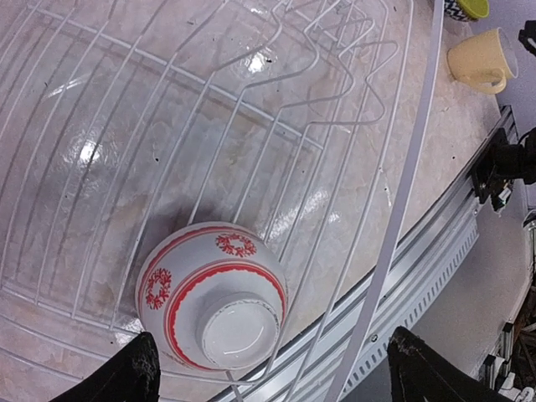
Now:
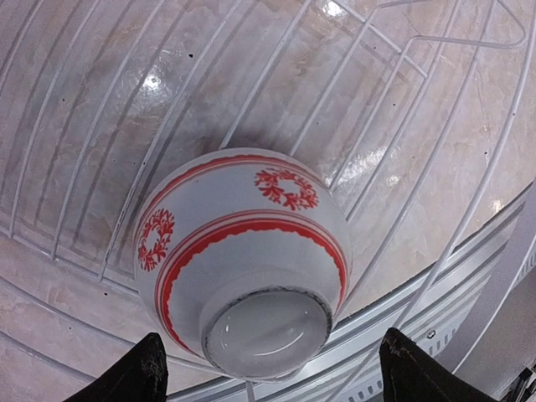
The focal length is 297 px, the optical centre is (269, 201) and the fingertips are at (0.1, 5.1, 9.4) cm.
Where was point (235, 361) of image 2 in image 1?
[223, 357]
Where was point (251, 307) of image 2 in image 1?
[227, 317]
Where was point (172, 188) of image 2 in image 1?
[164, 254]
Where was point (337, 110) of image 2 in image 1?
[262, 184]
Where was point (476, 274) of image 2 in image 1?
[407, 277]
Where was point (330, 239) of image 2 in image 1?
[267, 272]
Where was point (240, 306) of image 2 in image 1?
[220, 317]
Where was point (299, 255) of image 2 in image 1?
[250, 283]
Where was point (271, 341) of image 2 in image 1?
[243, 340]
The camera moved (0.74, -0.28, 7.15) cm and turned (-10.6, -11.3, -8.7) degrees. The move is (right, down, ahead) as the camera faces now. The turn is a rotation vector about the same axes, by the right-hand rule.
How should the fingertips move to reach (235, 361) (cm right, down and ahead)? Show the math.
Match in image 1: (223, 357)
Lens distortion: large, but it mostly cancels out here
Corrected for the turn = (223, 357) rotated by (10.6, 11.3, 8.7) degrees = (266, 287)
Disparity in y = 287 - 361 = -74 px
Pixels from centre = 287 - 201 = 86 px
Depth = (focal length * move down - pixels from centre * move ahead) / disparity = (297 * (-0.28) - 86 * 7.15) / (-74) = (-83.16 - 614.9) / (-74) = -698.06 / (-74) = 9.4 cm
Right of the camera ~ -1.2 cm
Down from the camera ~ 5.7 cm
Offset = (right, down, depth) - fingertips = (-1.2, 5.7, 9.4) - (0.1, 5.1, 9.4) = (-1.3, 0.6, 0.0) cm
Between the fingers? yes
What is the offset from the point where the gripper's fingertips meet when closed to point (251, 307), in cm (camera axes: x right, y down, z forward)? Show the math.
Match in image 1: (227, 317)
Lens distortion: too large to triangulate
Depth by eye ~ 9.2 cm
Right of the camera = (x - centre x) * depth / focal length = (251 - 269) * 9.2 / 297 = -0.6 cm
Down from the camera = (y - centre y) * depth / focal length = (307 - 201) * 9.2 / 297 = 3.3 cm
Offset = (right, down, depth) - fingertips = (-0.6, 3.3, 9.2) - (0.1, 5.1, 9.4) = (-0.7, -1.8, -0.2) cm
Between the fingers? maybe
